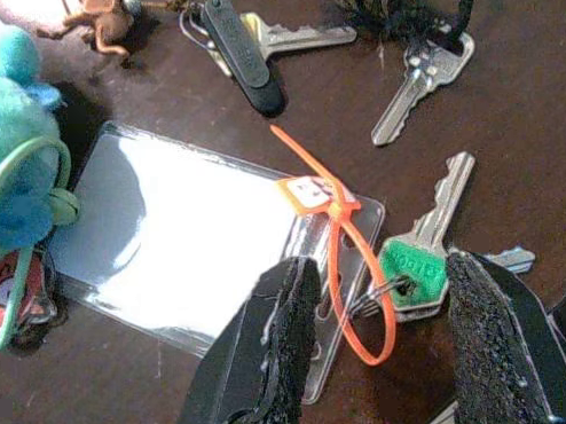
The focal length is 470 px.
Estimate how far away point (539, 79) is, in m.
0.147
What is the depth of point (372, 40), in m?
0.162
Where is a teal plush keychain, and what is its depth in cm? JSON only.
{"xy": [12, 152], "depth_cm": 13.6}
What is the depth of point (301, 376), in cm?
9.2
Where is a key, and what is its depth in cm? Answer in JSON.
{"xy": [432, 67], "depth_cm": 15.3}
